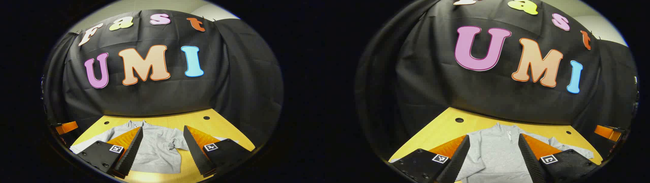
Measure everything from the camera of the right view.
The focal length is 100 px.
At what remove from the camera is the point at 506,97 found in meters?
0.575

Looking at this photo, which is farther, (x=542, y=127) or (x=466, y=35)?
(x=542, y=127)

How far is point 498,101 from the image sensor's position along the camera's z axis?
0.586m

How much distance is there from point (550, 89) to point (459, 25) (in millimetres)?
759

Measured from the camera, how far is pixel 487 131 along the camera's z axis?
45.5 cm

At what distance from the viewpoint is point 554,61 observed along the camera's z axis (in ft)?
1.608

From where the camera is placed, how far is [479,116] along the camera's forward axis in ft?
1.996

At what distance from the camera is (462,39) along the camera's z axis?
19.48 inches

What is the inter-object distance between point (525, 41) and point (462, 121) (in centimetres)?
64.9

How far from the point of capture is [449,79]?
0.576 m

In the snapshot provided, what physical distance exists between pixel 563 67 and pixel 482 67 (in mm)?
546

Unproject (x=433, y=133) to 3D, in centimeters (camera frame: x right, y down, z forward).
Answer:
(-25.6, 21.9, 36.2)

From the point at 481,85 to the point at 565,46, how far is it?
0.678m

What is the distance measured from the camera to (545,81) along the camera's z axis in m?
0.530

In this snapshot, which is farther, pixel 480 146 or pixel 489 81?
pixel 489 81

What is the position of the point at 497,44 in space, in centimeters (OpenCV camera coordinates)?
(5.0, -30.5, 48.9)

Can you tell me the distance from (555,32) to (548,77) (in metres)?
0.413

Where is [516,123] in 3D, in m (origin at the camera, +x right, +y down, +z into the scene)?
(0.195, 0.245, 0.595)

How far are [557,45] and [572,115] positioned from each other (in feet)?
2.113

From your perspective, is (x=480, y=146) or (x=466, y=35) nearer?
(x=480, y=146)

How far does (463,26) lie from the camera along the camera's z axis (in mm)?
469
